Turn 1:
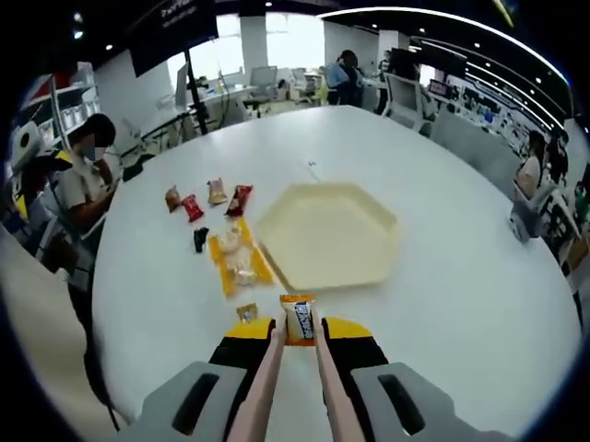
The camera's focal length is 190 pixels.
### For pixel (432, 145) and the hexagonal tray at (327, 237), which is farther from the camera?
pixel (432, 145)

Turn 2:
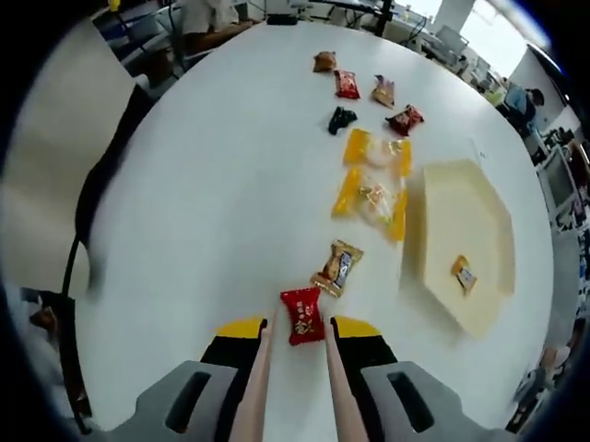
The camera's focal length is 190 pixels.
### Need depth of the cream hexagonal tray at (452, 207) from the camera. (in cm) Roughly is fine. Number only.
18

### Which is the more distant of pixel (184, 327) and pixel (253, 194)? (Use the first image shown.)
pixel (253, 194)

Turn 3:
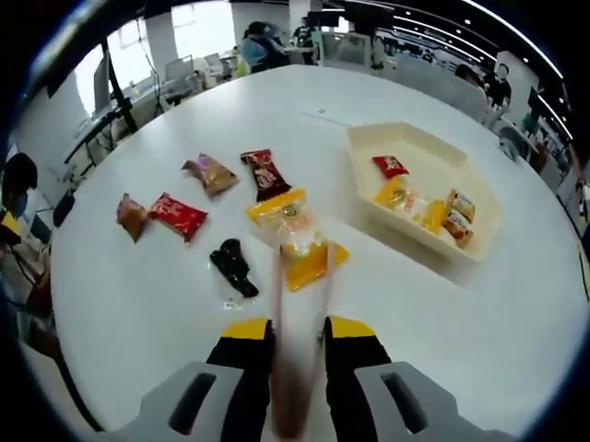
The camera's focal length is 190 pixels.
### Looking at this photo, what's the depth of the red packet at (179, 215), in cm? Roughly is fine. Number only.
16

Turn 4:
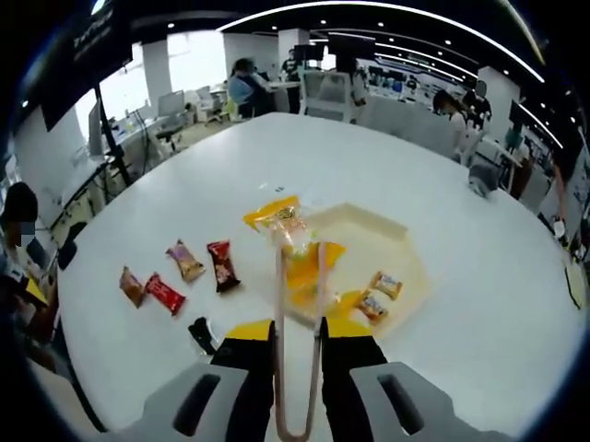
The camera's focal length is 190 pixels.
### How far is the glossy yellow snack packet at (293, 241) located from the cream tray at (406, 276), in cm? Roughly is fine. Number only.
20

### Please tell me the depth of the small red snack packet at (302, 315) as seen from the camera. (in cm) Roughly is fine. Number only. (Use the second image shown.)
14

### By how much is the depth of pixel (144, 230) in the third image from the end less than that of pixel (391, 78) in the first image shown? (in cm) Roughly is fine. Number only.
105

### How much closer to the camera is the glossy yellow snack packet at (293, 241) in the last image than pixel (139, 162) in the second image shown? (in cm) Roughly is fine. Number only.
4

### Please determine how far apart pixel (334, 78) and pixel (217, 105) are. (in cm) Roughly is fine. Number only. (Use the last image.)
320

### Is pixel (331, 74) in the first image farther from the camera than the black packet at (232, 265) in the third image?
Yes

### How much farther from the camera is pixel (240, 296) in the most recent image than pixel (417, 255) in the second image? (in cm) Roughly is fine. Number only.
7

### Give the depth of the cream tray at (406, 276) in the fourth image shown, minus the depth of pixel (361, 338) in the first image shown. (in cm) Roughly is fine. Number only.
17

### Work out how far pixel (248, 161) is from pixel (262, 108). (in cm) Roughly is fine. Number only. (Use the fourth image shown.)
188

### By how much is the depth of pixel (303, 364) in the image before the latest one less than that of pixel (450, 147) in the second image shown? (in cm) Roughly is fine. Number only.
11

